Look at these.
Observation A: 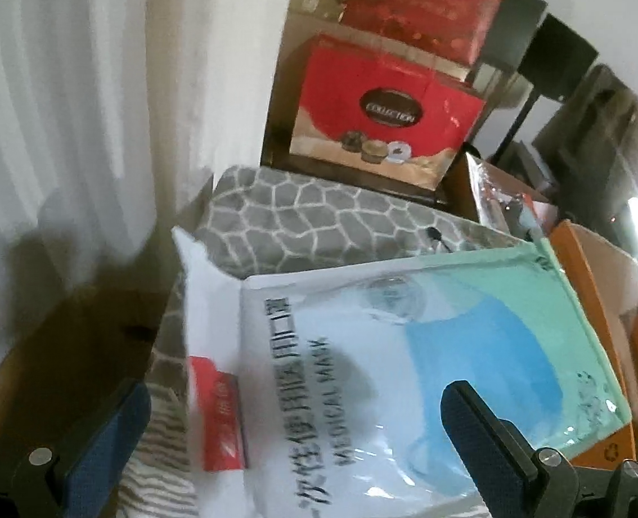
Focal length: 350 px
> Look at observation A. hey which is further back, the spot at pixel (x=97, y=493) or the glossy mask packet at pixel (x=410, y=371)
The glossy mask packet at pixel (x=410, y=371).
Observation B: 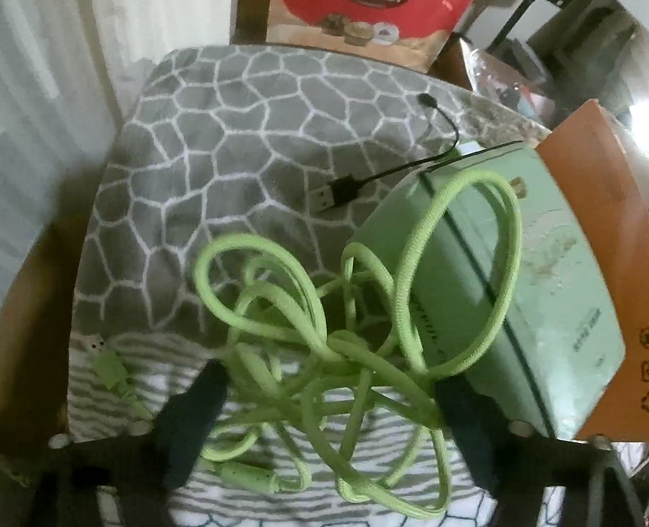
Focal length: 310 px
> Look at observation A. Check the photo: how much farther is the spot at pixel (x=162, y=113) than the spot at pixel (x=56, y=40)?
10.7 cm.
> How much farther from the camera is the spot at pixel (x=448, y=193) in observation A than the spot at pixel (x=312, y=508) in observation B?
61.9 cm.
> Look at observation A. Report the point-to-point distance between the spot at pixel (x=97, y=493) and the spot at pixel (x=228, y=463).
7.4 cm.
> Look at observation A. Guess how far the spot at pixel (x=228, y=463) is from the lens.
12.2 cm.
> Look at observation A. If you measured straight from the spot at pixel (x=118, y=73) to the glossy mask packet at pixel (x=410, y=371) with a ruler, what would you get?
29.5 cm.
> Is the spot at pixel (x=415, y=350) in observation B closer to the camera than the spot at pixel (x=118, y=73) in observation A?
Yes.
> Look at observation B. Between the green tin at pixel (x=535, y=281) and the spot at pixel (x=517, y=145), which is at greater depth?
The spot at pixel (x=517, y=145).
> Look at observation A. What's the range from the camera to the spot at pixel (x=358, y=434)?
12.6 cm.
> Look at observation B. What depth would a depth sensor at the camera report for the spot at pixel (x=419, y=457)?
13.7 cm.
